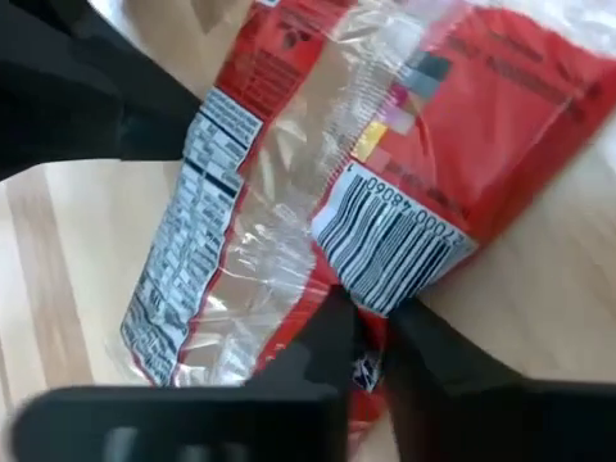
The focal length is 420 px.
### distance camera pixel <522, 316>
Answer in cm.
Approximately 9.1 cm.

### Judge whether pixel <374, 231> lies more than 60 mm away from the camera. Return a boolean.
true

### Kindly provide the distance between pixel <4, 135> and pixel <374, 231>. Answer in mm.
Roughly 103 mm in a straight line.

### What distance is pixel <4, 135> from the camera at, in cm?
11.4 cm, roughly.

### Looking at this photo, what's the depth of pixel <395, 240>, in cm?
Looks like 10.0 cm.

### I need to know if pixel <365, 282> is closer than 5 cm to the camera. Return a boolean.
false

